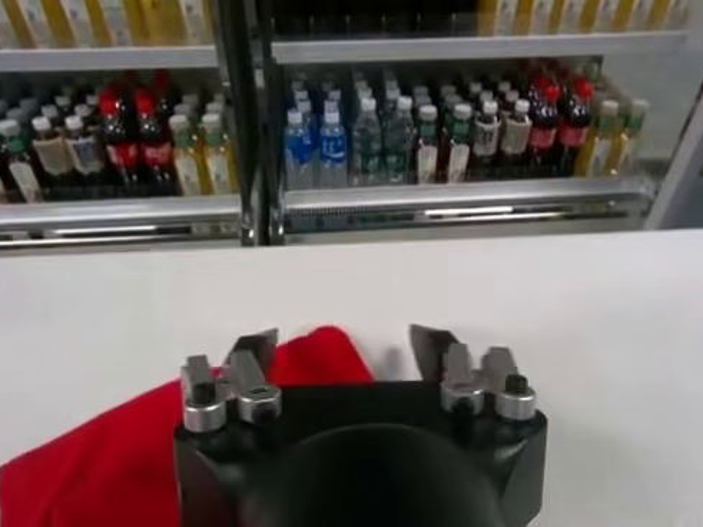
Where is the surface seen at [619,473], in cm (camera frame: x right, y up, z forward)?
(10.7, -8.3, 18.4)

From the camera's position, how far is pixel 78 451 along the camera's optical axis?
18.9 centimetres

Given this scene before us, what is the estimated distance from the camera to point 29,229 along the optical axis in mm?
1071

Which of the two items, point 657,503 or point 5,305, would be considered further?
point 5,305

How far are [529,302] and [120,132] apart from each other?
1.025 m

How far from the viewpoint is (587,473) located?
7.25 inches

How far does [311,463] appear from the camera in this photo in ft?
0.456

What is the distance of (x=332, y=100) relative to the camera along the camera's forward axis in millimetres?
1129

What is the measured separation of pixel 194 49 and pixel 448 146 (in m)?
0.584

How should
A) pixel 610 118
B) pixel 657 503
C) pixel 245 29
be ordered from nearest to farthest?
pixel 657 503 → pixel 245 29 → pixel 610 118

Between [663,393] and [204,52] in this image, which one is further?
[204,52]

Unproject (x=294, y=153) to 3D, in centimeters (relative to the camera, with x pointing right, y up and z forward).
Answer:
(-12.9, 24.7, 108.0)

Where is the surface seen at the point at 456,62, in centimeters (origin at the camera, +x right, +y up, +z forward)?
(27.2, 52.3, 123.1)

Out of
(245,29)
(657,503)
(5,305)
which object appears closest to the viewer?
(657,503)

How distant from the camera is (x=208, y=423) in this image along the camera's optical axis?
0.531 feet

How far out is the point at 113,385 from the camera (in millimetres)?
218

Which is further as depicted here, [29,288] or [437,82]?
[437,82]

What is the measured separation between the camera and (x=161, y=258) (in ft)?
0.945

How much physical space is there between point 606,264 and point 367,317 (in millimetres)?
153

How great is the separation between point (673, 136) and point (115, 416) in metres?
1.252

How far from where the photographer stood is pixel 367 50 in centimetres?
95.6

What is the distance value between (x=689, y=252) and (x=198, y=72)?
3.756 feet

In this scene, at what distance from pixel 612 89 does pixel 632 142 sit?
14.4 centimetres
